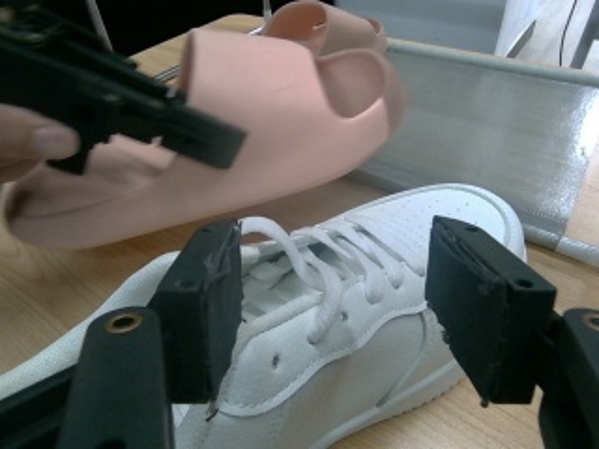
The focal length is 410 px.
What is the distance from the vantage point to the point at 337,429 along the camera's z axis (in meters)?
0.160

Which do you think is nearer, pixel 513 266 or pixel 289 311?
pixel 513 266

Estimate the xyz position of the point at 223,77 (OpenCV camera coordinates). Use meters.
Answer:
(-0.039, -0.077, 0.211)

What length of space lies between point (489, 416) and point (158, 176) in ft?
0.683

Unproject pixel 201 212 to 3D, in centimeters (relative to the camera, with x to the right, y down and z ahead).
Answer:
(-5.8, -0.7, 24.1)

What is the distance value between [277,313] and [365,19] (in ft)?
1.261

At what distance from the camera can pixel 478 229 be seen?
0.307ft

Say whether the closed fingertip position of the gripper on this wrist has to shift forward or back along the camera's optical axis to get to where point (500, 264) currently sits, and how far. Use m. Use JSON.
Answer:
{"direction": "back", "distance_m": 0.035}

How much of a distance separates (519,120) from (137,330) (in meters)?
0.392

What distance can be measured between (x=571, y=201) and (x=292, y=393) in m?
0.267

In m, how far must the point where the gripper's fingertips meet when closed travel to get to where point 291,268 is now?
0.068

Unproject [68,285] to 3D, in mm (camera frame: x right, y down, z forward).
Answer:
(-153, 40, 268)

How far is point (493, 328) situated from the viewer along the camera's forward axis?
7.4cm

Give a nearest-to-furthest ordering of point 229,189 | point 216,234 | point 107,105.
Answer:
point 216,234 → point 107,105 → point 229,189

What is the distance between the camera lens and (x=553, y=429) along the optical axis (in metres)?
0.066

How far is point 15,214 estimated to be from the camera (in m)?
0.231

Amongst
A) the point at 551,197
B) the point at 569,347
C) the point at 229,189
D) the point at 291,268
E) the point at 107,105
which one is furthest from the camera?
the point at 551,197

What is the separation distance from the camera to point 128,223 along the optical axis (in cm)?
23.5

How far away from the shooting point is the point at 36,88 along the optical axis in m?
0.147

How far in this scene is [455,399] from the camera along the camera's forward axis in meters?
0.197

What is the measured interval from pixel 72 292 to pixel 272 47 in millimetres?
200

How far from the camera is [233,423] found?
10.6cm

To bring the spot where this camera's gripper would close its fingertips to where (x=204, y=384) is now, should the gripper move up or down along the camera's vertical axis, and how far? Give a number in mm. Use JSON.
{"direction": "down", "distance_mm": 23}

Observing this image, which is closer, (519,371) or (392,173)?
(519,371)

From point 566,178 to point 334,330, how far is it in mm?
268

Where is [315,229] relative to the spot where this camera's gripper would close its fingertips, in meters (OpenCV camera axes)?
(-0.002, -0.004, 0.059)

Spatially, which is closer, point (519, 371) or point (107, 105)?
point (519, 371)
